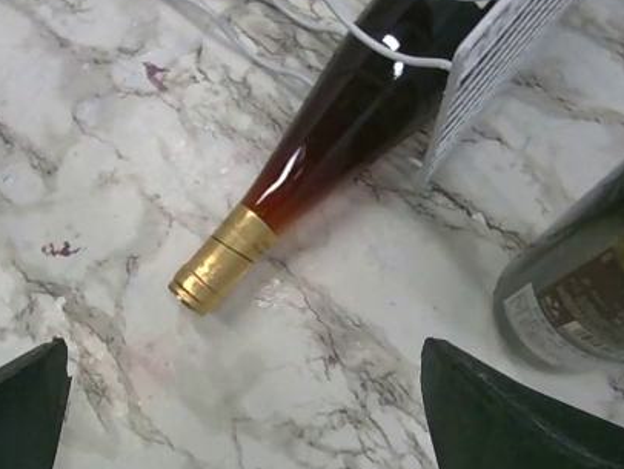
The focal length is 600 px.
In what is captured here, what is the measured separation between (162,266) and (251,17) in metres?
0.183

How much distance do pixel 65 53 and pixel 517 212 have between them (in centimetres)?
32.1

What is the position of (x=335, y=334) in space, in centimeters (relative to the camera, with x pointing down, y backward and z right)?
(5.9, -35.6, 1.4)

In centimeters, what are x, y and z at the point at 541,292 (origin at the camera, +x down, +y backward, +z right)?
(2.6, -26.9, 10.0)

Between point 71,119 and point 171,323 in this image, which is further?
point 71,119

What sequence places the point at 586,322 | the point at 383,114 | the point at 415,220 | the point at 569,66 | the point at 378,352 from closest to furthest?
the point at 586,322, the point at 383,114, the point at 378,352, the point at 415,220, the point at 569,66

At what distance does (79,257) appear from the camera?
37.5 centimetres

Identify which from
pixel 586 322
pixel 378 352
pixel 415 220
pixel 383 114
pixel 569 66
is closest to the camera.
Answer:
pixel 586 322

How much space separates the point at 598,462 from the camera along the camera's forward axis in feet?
0.243

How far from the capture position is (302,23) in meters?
0.416

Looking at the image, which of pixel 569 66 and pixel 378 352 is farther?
pixel 569 66

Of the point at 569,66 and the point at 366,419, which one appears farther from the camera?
the point at 569,66

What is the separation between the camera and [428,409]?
0.143 meters

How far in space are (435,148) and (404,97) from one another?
3.3cm

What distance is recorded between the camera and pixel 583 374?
13.62 inches

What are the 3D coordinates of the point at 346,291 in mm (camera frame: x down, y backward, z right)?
(34, -364, 20)

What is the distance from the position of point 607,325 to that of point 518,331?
0.082m

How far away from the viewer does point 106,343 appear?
0.358 meters

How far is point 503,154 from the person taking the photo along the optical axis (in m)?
0.386

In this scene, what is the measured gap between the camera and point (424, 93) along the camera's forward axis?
1.095 feet

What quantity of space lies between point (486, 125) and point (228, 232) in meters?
0.180

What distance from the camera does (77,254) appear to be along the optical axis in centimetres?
37.6

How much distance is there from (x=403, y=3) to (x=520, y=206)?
13.7 cm
